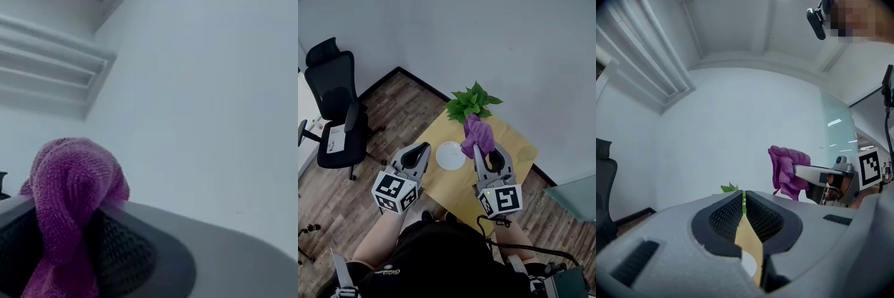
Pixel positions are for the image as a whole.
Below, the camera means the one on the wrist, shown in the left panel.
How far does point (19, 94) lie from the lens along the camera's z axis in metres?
1.31

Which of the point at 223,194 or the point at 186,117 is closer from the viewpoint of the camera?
the point at 223,194

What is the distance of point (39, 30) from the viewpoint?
3.134ft

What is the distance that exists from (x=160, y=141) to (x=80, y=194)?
3.227ft

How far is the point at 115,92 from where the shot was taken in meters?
1.41

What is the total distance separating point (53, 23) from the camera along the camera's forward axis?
1.40 m

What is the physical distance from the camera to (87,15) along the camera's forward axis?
170.8cm

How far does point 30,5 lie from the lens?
122.8 centimetres

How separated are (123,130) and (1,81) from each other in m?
1.13

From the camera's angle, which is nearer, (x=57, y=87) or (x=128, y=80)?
(x=128, y=80)

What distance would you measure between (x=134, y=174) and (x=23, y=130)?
3.249ft

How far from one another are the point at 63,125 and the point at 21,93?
1.593ft

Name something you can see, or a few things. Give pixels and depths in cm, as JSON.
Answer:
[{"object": "cloth", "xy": [67, 232], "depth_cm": 9.6}]

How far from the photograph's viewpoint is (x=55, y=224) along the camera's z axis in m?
0.09

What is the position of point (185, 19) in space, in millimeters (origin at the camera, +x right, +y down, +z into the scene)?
(250, -678, 941)

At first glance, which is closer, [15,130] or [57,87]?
[15,130]

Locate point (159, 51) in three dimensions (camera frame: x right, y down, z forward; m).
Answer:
(0.092, -0.575, 1.086)

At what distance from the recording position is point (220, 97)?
833 millimetres
